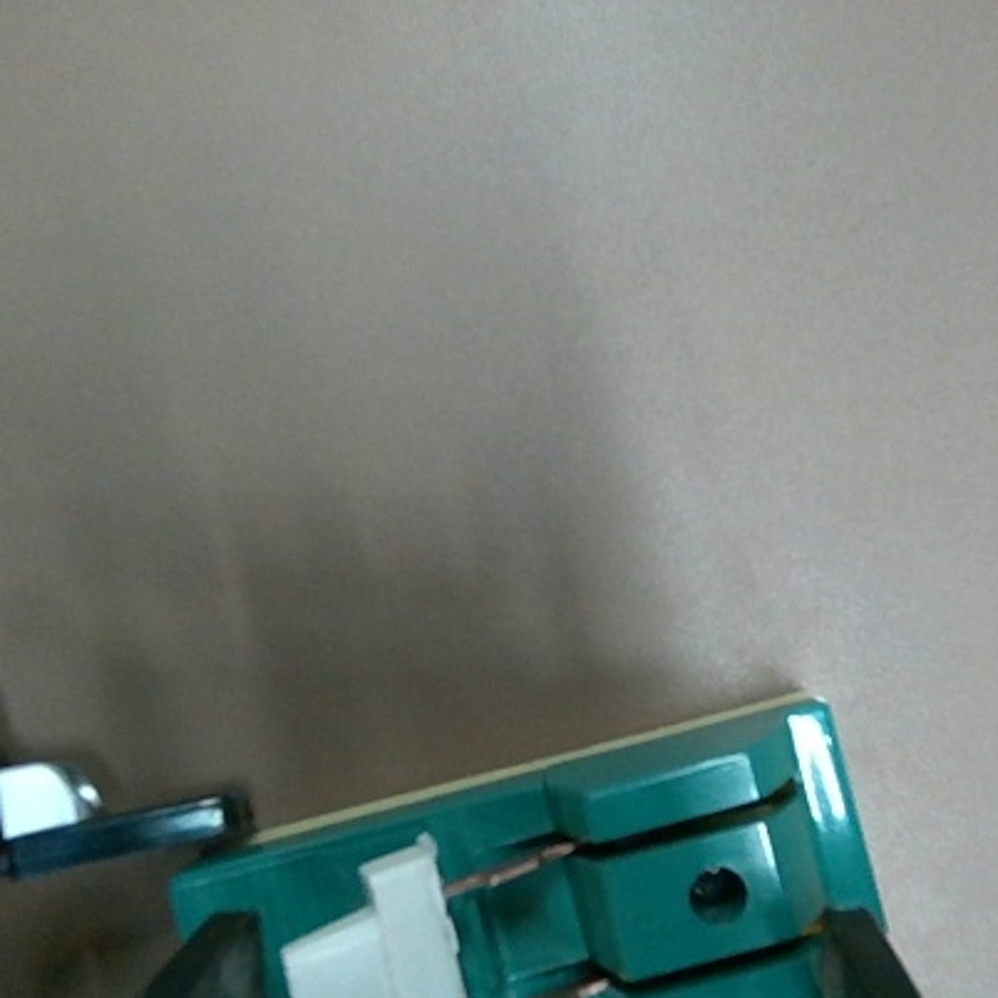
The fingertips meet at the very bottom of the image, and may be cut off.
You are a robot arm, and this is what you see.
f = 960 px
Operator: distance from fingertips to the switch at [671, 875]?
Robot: 0.031m
